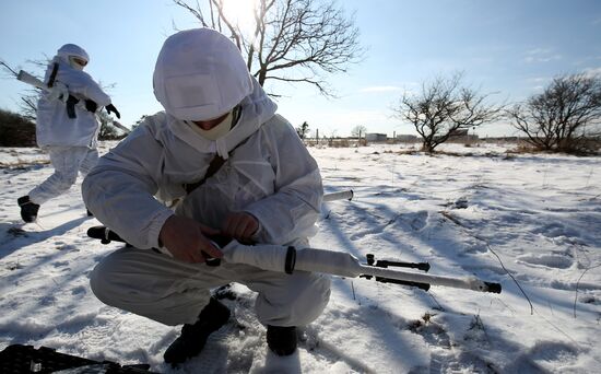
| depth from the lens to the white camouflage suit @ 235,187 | 1171 millimetres. |
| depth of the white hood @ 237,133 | 1118 millimetres. |
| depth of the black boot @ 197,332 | 1174 millimetres. |
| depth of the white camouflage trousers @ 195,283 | 1173 millimetres. |
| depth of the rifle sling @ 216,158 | 1137 millimetres. |
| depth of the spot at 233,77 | 1038 millimetres. |
